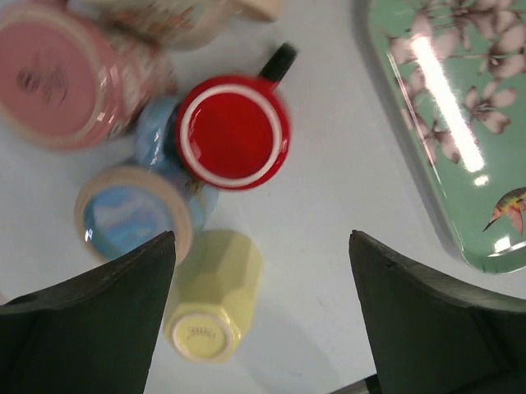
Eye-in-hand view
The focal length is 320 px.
Q: Should the gripper move to the right or to the left in order to pull away from the red mug at <233, 125>?
A: Right
Q: In this photo, would you say the blue mug at <145, 197> is down or up from the red mug at <233, 125>?
A: Down
Q: Seen in this image, does the gripper lie left or right of the pink mug at <77, 80>?
A: Right
Q: Pretend the robot grabs the blue mug at <145, 197> and brings it to the red mug at <233, 125>. Does the gripper carry it left or right in the frame?
A: Right
